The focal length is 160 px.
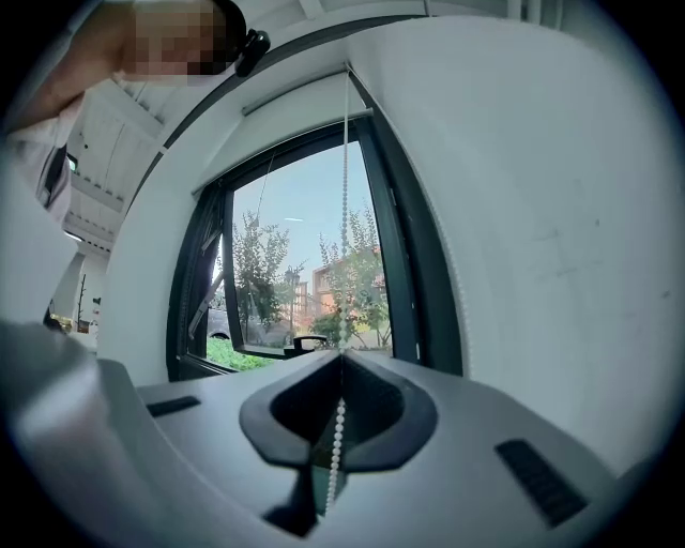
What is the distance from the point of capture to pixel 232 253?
0.62 m

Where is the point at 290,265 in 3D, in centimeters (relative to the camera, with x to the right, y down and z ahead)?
(-17.9, -1.4, 54.0)

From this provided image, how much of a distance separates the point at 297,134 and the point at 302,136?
0.03m

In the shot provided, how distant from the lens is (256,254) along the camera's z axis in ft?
1.92

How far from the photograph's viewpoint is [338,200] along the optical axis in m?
0.51

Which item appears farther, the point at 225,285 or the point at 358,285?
the point at 225,285

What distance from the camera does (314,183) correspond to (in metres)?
0.54

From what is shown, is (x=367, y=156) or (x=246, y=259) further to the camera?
(x=246, y=259)

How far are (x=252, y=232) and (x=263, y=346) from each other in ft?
1.48

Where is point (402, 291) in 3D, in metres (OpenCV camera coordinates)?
(0.091, 0.033, 0.236)

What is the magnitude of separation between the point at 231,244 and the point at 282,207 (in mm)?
289

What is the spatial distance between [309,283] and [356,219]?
24.8cm

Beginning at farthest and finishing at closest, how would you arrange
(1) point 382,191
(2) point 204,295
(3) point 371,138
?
1. (2) point 204,295
2. (3) point 371,138
3. (1) point 382,191

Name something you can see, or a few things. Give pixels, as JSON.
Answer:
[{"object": "beads", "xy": [339, 427]}]

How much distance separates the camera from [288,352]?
51.2 cm

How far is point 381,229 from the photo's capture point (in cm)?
27.6

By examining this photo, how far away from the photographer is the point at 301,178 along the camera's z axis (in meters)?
0.56

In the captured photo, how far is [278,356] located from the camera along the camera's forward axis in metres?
0.52
